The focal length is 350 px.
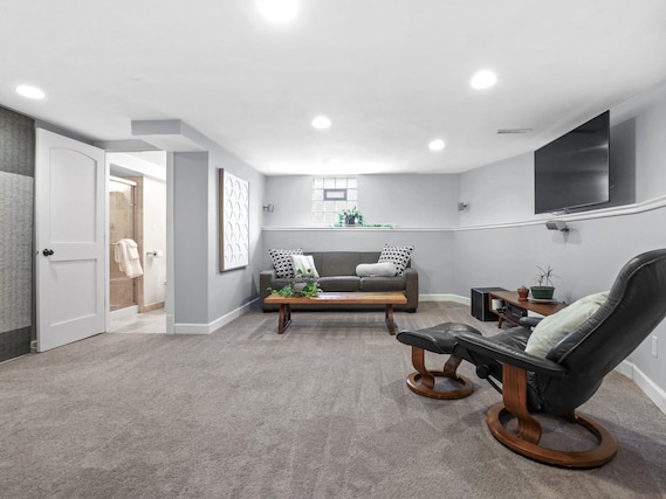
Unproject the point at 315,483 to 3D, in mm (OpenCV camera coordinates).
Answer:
(-71, 988, 1484)

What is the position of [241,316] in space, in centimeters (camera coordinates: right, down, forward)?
(-126, 92, 491)

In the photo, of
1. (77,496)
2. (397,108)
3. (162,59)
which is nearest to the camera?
(77,496)

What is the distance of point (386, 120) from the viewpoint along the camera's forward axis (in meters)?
3.44

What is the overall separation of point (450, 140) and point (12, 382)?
4606 mm

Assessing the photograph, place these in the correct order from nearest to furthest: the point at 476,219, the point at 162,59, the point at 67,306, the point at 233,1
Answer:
the point at 233,1 → the point at 162,59 → the point at 67,306 → the point at 476,219

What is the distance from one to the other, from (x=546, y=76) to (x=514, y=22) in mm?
825

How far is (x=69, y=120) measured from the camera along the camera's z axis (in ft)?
11.6

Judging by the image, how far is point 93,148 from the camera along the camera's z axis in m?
3.94

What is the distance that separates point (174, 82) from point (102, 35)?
2.01 ft

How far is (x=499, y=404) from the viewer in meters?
2.08

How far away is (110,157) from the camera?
4494 millimetres

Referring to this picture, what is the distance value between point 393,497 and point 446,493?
0.22 metres

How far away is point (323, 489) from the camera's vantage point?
4.75ft

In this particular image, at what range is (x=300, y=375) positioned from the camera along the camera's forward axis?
2.71 metres

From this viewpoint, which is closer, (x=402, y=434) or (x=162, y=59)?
(x=402, y=434)

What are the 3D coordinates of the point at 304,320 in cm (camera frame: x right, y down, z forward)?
(-36, 94, 463)

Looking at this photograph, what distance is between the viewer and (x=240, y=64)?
2384mm

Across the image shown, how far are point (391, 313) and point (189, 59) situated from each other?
10.1 feet

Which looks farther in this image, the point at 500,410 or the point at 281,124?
the point at 281,124

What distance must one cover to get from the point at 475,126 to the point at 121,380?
12.9ft

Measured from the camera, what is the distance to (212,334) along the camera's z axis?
398 centimetres

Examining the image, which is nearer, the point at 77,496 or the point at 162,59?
the point at 77,496
